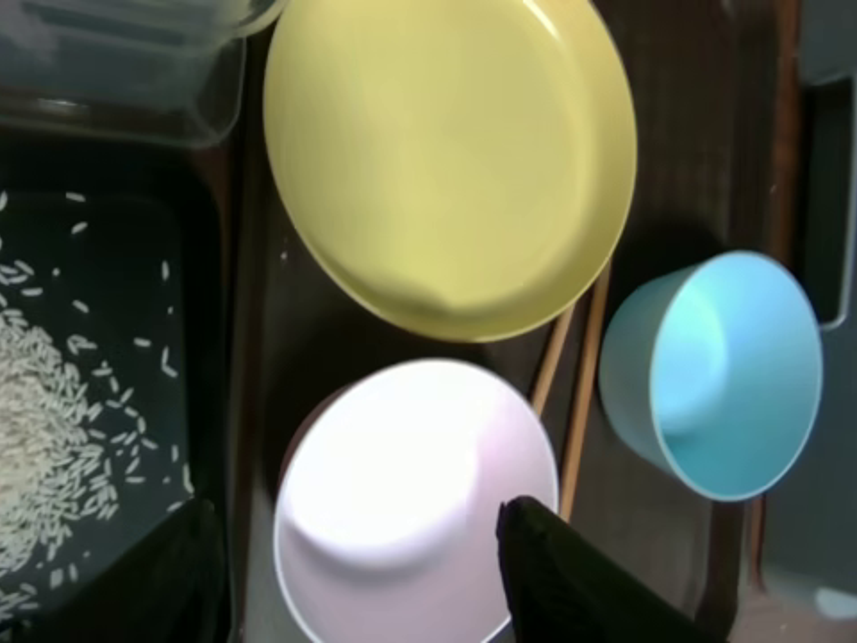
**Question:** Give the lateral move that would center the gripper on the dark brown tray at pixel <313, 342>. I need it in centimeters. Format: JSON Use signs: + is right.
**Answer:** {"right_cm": -1.8}

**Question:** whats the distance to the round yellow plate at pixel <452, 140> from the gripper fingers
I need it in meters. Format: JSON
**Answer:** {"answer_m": 0.218}

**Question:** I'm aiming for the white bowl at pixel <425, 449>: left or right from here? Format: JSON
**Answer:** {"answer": "right"}

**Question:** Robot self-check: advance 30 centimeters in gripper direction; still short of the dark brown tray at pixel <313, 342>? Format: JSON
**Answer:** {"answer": false}

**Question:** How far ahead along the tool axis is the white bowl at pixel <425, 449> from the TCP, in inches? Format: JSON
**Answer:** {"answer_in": 5.6}

